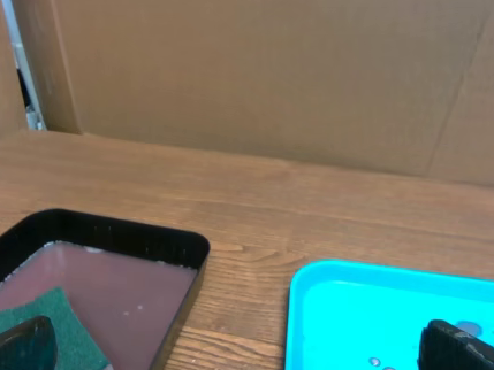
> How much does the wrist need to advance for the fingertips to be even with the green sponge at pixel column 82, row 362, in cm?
10.1 centimetres.
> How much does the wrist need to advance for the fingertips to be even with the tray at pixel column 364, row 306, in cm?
19.0 centimetres.
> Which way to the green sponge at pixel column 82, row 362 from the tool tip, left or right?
Left.
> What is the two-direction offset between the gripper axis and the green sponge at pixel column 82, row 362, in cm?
Left: 10.1 centimetres; down: 12.7 centimetres.
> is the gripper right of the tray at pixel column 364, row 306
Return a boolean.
False
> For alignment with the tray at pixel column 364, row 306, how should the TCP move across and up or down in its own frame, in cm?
Right: 11.3 centimetres; down: 15.7 centimetres.
